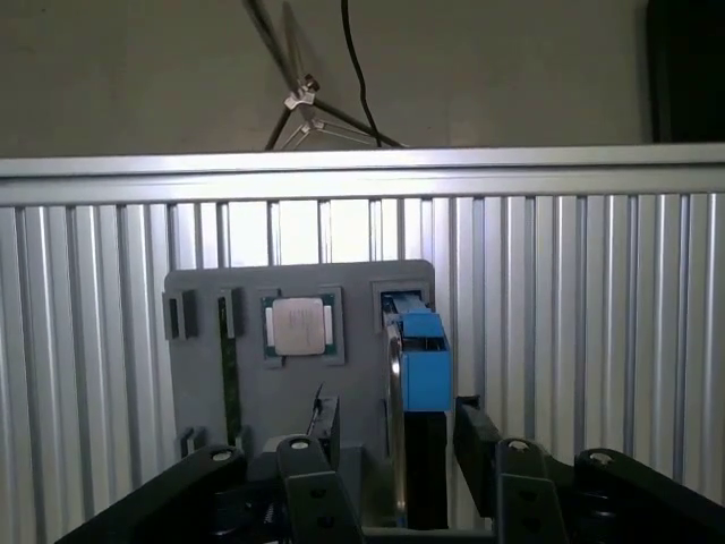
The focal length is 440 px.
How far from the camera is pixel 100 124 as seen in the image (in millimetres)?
1116

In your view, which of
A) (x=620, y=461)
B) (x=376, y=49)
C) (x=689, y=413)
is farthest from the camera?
(x=376, y=49)

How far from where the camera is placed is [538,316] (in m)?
0.346

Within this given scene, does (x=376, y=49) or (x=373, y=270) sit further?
(x=376, y=49)

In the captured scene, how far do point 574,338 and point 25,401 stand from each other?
0.441 meters

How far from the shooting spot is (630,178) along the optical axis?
0.341 metres

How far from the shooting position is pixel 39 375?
1.154 ft

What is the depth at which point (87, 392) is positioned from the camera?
352 mm

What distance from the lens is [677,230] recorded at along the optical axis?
34.2 centimetres

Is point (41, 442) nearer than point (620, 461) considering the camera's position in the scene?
No

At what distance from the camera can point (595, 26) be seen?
1.091 metres

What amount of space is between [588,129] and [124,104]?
1.164 m

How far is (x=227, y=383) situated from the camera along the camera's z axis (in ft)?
1.057

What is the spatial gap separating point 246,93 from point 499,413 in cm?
102.3

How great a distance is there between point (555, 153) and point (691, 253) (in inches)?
5.23

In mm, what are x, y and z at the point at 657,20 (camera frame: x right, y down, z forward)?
(682, -590, 1024)

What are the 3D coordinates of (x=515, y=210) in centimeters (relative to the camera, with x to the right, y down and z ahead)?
(11.7, -5.0, 34.2)

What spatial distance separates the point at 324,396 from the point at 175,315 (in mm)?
126

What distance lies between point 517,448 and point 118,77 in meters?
1.316

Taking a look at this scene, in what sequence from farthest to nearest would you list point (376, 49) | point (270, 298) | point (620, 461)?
point (376, 49) → point (270, 298) → point (620, 461)

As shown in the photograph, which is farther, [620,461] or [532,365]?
[532,365]

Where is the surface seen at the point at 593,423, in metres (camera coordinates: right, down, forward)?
(0.182, 0.118, 0.350)

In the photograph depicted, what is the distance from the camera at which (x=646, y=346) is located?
0.347m
